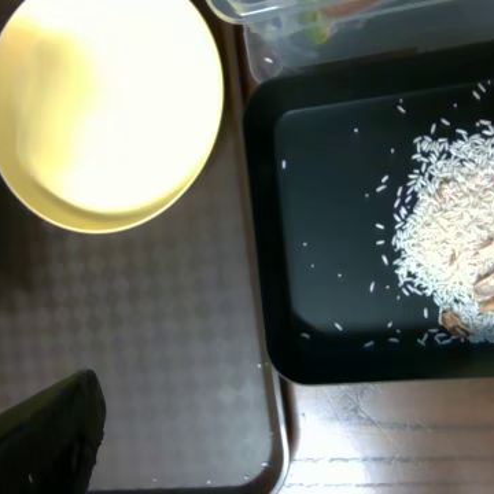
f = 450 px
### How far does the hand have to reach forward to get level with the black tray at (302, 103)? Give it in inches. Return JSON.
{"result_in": 9}

